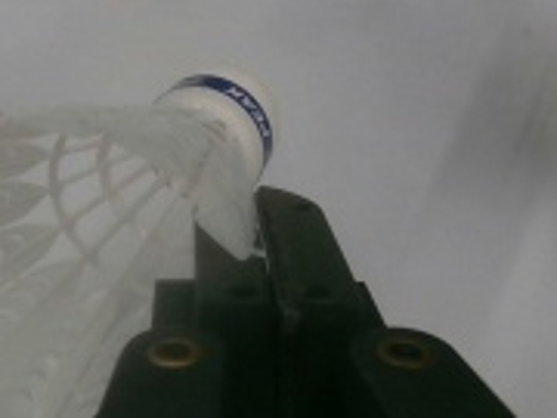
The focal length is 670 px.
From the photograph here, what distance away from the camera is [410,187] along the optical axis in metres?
0.280

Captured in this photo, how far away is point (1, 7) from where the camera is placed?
0.711ft

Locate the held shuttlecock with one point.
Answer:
(150, 184)

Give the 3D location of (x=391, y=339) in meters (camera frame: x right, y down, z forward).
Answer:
(0.012, 0.014, 0.077)

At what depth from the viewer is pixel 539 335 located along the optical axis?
0.282m

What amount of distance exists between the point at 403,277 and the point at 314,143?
60 millimetres

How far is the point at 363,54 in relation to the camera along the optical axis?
299 millimetres

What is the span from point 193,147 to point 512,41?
27.9 cm

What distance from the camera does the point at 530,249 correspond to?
0.986 feet

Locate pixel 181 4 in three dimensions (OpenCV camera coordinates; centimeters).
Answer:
(-3.8, -8.0, 25.8)

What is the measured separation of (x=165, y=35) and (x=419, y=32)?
0.133 m

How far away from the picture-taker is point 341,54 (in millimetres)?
292

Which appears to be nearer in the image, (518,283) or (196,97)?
(196,97)

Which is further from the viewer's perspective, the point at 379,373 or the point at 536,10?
the point at 536,10

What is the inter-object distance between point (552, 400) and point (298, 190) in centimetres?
12.6

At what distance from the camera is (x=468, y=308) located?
269 millimetres

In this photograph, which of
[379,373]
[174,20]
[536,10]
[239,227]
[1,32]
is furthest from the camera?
[536,10]

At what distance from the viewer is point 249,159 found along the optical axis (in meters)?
0.131
